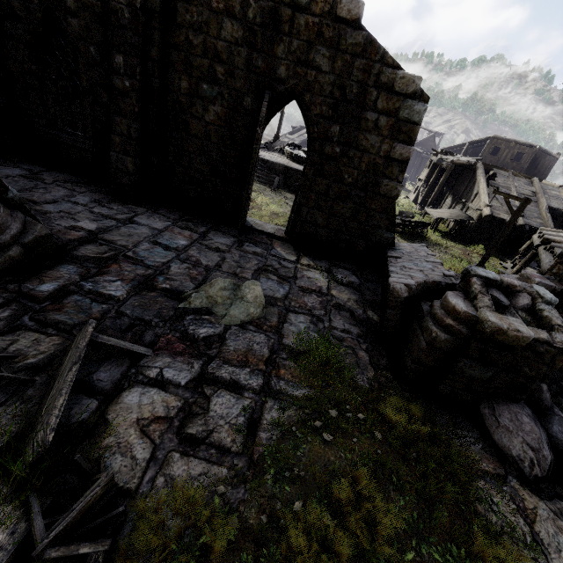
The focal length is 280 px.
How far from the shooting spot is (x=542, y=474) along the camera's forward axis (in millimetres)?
4133

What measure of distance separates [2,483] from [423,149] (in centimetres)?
5491

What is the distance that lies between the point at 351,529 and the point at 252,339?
2909 millimetres

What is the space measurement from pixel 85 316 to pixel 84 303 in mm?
319

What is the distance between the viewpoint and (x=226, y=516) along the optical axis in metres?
2.84

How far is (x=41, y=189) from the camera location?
7820 mm

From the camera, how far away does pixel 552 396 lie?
5637mm

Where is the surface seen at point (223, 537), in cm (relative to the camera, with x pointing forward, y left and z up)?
(264, 54, -241)

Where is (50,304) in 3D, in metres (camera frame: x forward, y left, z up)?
(4.58, 3.76, -0.38)

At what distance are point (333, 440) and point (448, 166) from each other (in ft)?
93.3

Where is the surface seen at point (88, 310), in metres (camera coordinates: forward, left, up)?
(4.67, 3.20, -0.49)

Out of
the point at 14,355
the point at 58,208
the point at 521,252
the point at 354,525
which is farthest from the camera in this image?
the point at 521,252

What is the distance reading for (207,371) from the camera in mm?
4289

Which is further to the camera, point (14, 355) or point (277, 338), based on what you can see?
point (277, 338)

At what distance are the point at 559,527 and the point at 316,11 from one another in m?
10.3

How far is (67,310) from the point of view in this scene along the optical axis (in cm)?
457

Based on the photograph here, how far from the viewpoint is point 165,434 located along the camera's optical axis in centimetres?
342

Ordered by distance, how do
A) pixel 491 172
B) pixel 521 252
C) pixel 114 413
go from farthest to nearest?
pixel 491 172, pixel 521 252, pixel 114 413

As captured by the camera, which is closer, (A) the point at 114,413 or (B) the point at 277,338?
(A) the point at 114,413

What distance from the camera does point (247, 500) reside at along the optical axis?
3025 mm

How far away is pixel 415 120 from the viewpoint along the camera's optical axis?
714 cm

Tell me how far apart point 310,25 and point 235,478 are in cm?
903

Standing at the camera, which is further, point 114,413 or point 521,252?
point 521,252
